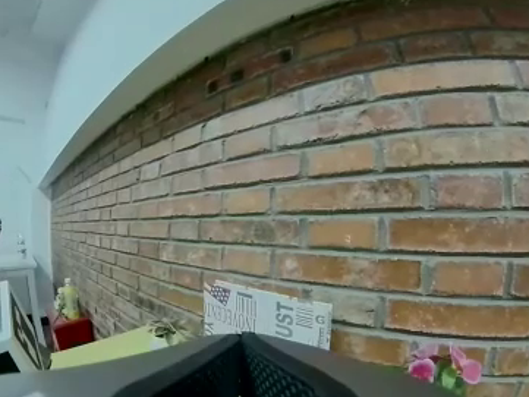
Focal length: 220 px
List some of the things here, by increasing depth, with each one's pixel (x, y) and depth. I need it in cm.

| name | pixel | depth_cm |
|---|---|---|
| pink flower | [422, 368] | 17.3 |
| white box | [229, 308] | 39.3 |
| red container | [66, 333] | 91.7 |
| yellow bottle | [68, 295] | 97.3 |

